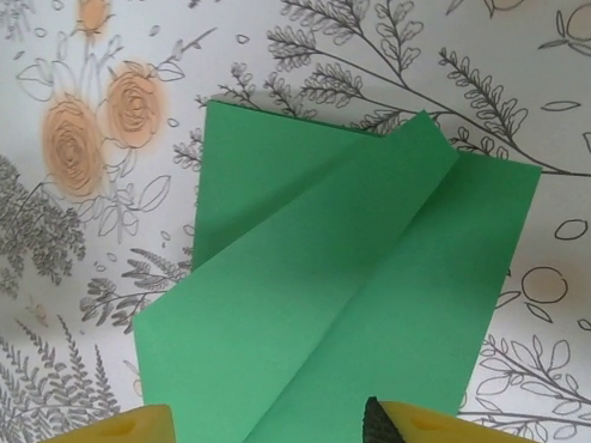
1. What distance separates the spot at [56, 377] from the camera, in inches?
9.0 inches
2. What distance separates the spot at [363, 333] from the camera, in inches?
5.1 inches
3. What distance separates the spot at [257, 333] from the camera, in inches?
5.2 inches
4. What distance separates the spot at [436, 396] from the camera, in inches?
5.0 inches
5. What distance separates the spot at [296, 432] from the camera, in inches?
5.8 inches
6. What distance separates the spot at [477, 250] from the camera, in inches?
4.5 inches
